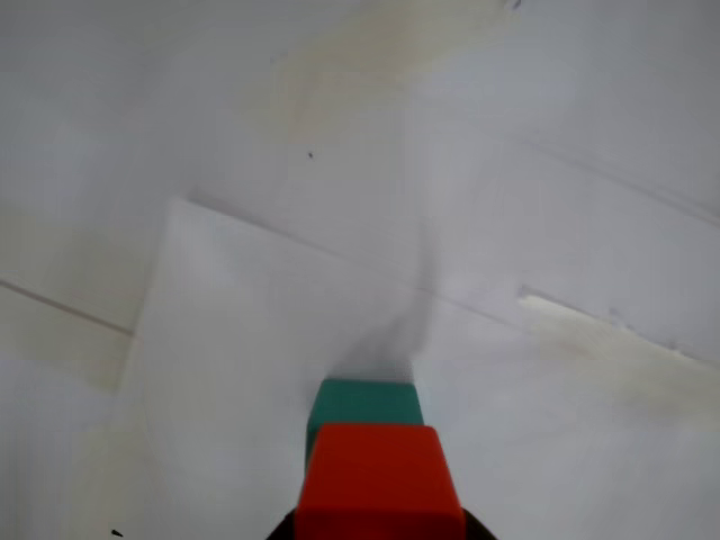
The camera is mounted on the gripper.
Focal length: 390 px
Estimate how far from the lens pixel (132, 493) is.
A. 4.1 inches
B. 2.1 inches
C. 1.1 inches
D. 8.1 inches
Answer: D. 8.1 inches
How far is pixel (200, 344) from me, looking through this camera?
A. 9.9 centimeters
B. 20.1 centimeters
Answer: B. 20.1 centimeters
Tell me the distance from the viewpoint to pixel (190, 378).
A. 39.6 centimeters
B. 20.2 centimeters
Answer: B. 20.2 centimeters
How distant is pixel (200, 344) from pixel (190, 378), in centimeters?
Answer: 1.8 centimeters
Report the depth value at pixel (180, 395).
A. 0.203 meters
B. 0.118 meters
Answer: A. 0.203 meters
